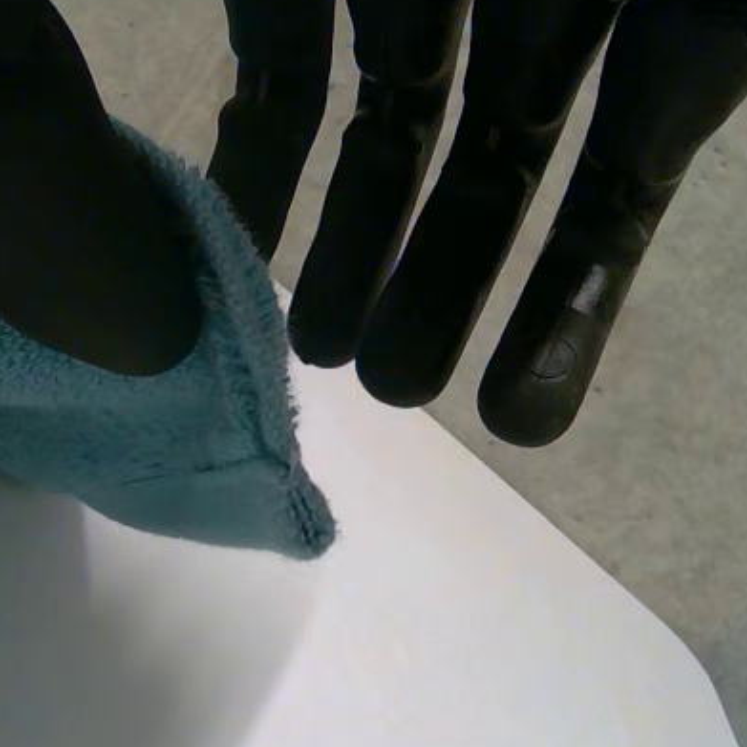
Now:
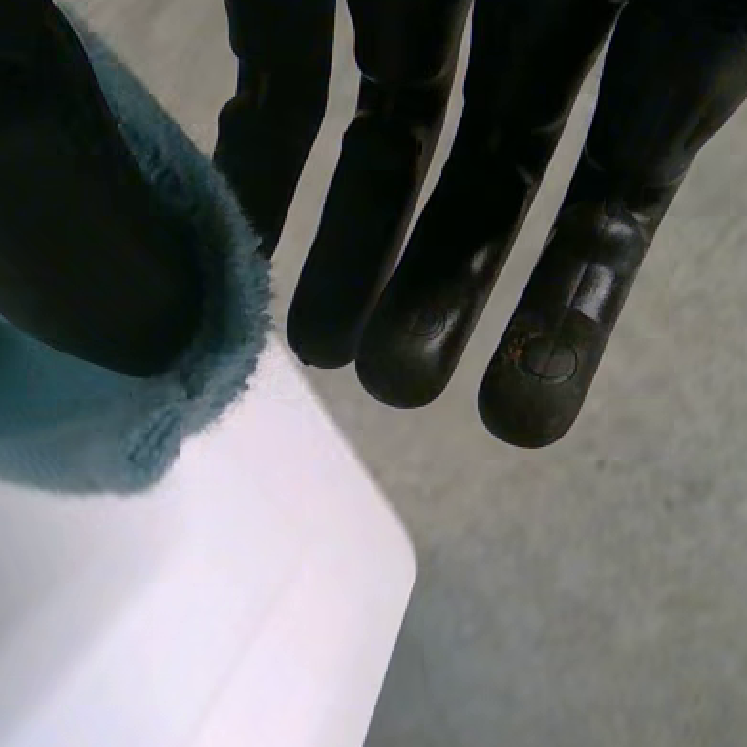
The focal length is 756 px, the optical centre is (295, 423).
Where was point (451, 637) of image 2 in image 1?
out of view
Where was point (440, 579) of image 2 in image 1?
[732, 683]
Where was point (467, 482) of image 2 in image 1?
[736, 551]
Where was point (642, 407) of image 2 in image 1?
out of view
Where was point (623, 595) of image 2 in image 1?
out of view
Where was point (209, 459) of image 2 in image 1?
[483, 593]
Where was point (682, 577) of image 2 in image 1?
out of view
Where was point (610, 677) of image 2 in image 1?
out of view
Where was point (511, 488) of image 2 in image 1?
out of view
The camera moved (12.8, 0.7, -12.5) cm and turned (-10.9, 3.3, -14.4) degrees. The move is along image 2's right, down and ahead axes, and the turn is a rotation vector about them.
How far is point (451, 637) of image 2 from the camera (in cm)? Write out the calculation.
In image 1: out of view, so can't triangulate
Depth ~ 84.7 cm
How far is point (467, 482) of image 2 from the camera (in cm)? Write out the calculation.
In image 1: (736, 551)
Lens distortion: small
Without the rotation = (736, 551) rotated by (10.9, -3.3, 14.4) degrees = (644, 500)
Parallax in x = 644 - 467 = 177 px
Pixels from centre = 644 - 295 = 349 px
Depth = (focal length * move right - pixels from centre * move ahead) / parallax = (756 * 12.8 - 349 * (-12.5)) / 177 = (9676.8 - (-4362.5)) / 177 = 14039.3 / 177 = 79.3 cm
